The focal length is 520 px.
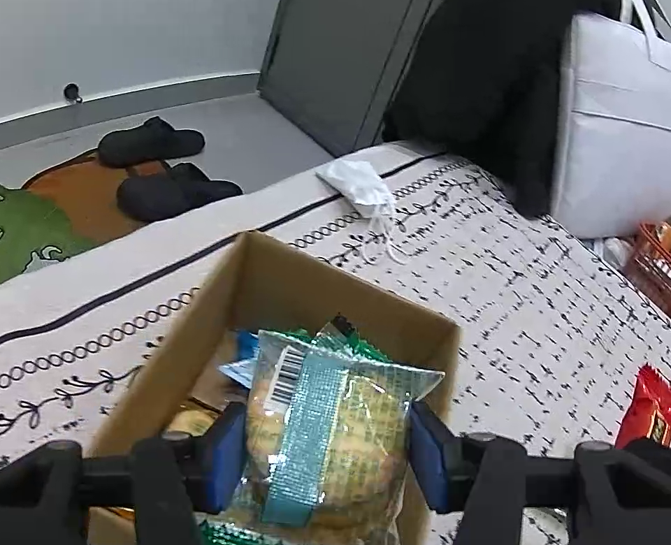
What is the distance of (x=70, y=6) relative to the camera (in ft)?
3.297

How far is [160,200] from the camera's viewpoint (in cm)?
105.7

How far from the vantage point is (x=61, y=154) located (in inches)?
44.84

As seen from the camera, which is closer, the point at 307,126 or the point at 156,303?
the point at 156,303

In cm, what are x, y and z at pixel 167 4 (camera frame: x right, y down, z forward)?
(-44.0, -71.2, 119.5)

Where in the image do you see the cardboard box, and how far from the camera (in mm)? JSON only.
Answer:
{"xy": [168, 375], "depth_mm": 271}

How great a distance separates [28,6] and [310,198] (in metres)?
0.959

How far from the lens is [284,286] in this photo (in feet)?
1.117

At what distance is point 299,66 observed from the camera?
4.892 feet

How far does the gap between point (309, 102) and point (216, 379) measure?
129.6 cm

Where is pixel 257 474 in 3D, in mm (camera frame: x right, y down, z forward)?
(-19, 50, 122)

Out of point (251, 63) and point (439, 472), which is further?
point (251, 63)

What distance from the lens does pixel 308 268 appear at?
329mm

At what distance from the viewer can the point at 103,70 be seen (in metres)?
1.197

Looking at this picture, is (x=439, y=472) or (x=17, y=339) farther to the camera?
(x=17, y=339)

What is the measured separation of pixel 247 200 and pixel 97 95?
1010mm

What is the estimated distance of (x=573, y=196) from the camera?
0.586 meters

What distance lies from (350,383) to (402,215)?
0.417 m
